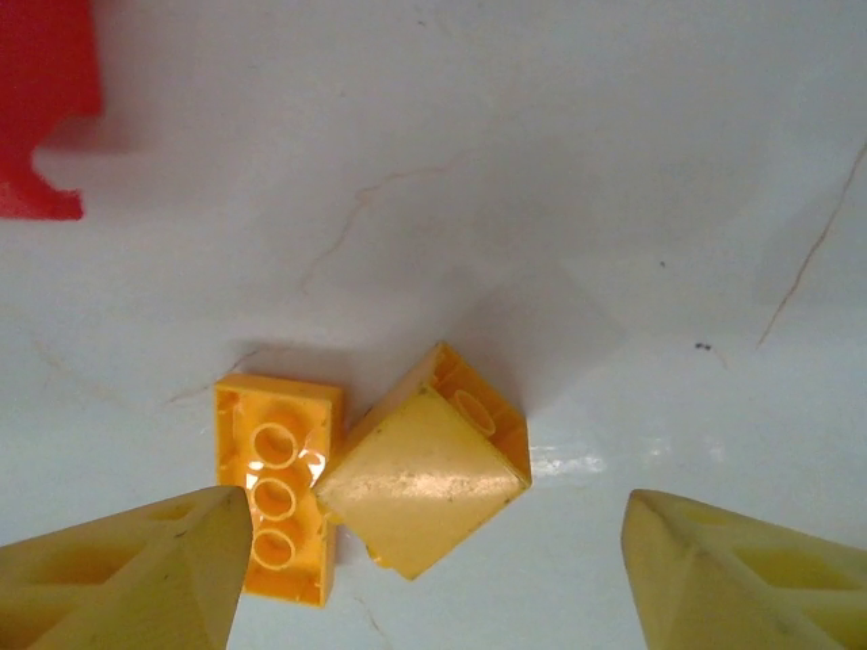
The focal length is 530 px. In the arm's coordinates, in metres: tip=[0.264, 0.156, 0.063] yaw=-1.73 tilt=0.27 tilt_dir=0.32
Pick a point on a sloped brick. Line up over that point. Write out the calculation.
Sloped brick: pixel (427, 474)
Going straight down, the gripper lands at: (449, 466)
Gap right in the picture ≈ -0.005 m
Gap up in the picture ≈ -0.002 m
Picture right, in the arm's axes = (cos(yaw), sin(yaw)) = (cos(-1.73), sin(-1.73)) = (-0.159, -0.987)
Picture up, in the arm's axes = (-sin(yaw), cos(yaw)) = (0.987, -0.159)
Move = gap right * picture right + gap up * picture up = -0.005 * (-0.159, -0.987) + (-0.002) * (0.987, -0.159) = (-0.001, 0.005) m
Target = tip + move = (0.264, 0.156) + (-0.001, 0.005) = (0.263, 0.161) m
Distance to move = sqrt((-0.001)^2 + 0.005^2) = 0.005 m
Lined up to begin with (within 0.02 m)? 0.005 < 0.02, so yes
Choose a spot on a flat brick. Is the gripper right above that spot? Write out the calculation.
Flat brick: pixel (278, 488)
Going straight down, the gripper lands at: (449, 466)
Gap right in the picture ≈ -0.049 m
Gap up in the picture ≈ -0.022 m
Picture right, in the arm's axes = (cos(yaw), sin(yaw)) = (cos(-1.73), sin(-1.73)) = (-0.159, -0.987)
Picture up, in the arm's axes = (-sin(yaw), cos(yaw)) = (0.987, -0.159)
Move = gap right * picture right + gap up * picture up = -0.049 * (-0.159, -0.987) + (-0.022) * (0.987, -0.159) = (-0.014, 0.052) m
Target = tip + move = (0.264, 0.156) + (-0.014, 0.052) = (0.250, 0.208) m
Distance to move = sqrt((-0.014)^2 + 0.052^2) = 0.054 m
Lined up (within 0.02 m)? 0.054 >= 0.02, so no
